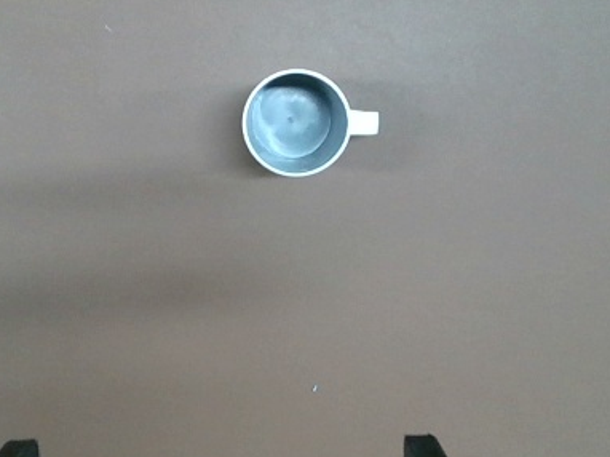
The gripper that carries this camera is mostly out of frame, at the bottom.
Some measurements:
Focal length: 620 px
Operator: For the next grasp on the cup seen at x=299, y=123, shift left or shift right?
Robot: right
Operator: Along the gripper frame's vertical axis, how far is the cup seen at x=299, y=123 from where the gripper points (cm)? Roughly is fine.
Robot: up 10
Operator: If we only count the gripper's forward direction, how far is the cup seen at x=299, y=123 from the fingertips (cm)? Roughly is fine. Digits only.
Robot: 40
